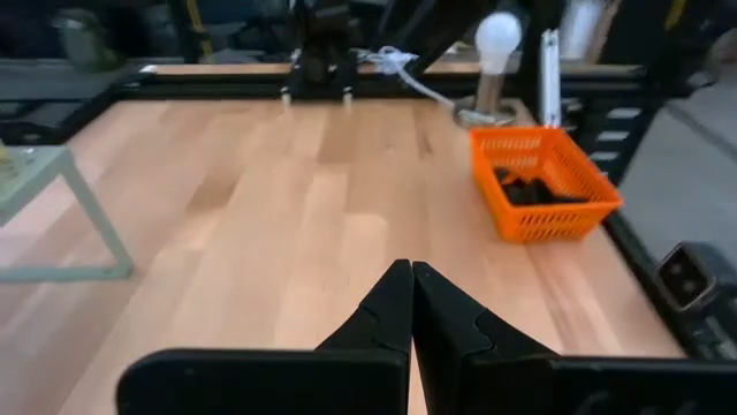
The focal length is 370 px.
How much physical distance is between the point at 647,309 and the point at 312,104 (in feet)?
1.911

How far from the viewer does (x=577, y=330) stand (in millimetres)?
334

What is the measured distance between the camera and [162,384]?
3.6cm

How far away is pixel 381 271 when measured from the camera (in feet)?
1.270

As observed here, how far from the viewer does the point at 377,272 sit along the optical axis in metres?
0.385

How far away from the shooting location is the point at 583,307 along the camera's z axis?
35.4 centimetres

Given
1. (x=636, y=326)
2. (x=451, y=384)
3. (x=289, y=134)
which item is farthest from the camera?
(x=289, y=134)

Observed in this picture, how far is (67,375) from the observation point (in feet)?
0.948

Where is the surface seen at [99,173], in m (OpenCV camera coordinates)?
(-0.369, -0.050, 0.501)

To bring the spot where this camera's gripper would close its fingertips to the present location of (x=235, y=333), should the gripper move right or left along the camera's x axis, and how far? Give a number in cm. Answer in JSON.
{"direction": "left", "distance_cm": 12.9}

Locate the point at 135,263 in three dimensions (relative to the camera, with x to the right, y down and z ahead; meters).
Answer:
(-0.244, 0.055, 0.382)

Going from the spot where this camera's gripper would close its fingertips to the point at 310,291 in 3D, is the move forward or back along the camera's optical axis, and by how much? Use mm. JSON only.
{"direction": "forward", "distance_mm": 255}

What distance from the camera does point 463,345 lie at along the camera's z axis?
62 mm

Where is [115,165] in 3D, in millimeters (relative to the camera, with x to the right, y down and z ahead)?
(-359, -63, 518)

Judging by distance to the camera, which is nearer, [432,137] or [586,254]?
[586,254]

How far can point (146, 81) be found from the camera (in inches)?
27.92

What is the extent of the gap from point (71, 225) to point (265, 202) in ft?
0.711

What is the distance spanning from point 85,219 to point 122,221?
4.6 centimetres

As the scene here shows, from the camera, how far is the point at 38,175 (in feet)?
0.885

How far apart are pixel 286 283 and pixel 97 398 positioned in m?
0.168

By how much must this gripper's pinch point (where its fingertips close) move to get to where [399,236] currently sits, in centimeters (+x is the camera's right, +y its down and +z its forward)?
(2.1, 1.1, 31.8)

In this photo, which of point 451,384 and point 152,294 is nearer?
point 451,384

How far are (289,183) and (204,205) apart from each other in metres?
0.109

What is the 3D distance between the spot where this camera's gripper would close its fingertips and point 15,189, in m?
0.294

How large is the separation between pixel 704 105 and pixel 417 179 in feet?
8.745

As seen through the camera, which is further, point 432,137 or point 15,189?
point 432,137

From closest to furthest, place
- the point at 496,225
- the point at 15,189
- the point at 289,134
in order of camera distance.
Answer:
the point at 15,189 → the point at 496,225 → the point at 289,134
